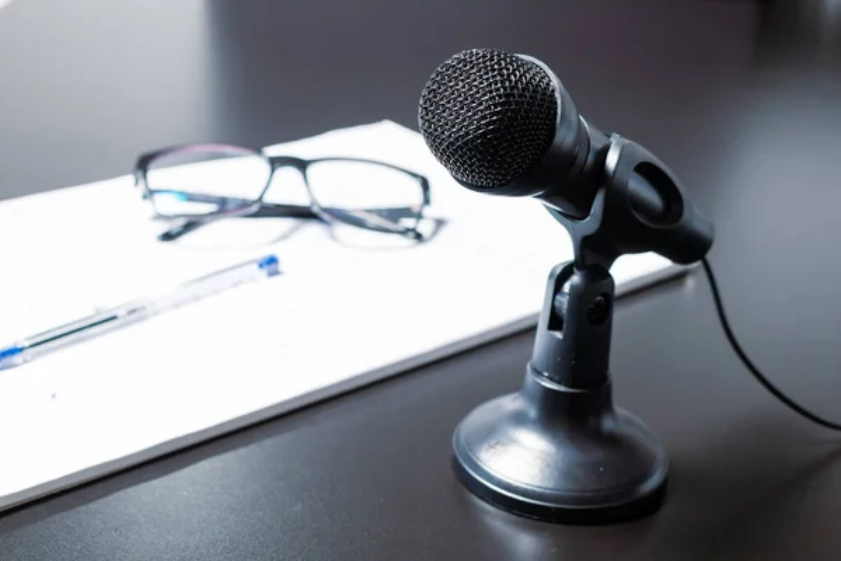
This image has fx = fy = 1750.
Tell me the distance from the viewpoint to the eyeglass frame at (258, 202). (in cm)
Approx. 82.4cm
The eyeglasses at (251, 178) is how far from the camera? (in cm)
Approx. 89.0cm
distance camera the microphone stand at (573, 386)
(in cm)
Approx. 58.7cm
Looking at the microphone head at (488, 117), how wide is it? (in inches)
Approx. 1.7in
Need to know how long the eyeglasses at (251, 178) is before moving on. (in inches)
Approx. 5.7in
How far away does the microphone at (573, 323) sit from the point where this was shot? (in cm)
Approx. 57.6cm
